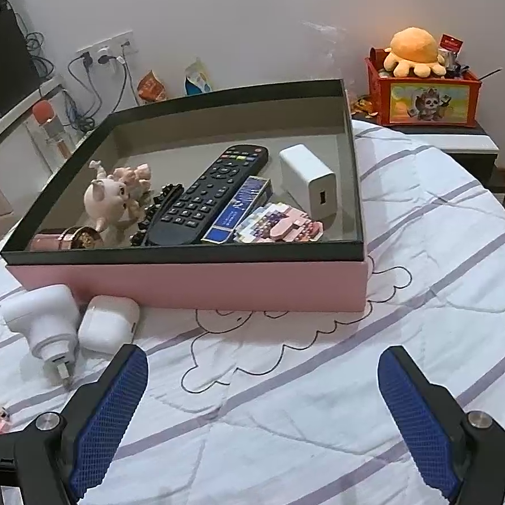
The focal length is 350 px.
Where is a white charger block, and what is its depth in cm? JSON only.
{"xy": [310, 181], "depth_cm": 23.6}
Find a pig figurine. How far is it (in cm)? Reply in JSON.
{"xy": [108, 199], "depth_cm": 26.9}
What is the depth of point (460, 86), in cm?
79.3
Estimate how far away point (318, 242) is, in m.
0.175
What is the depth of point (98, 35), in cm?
97.2
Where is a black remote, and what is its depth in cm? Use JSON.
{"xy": [184, 220], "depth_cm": 26.4}
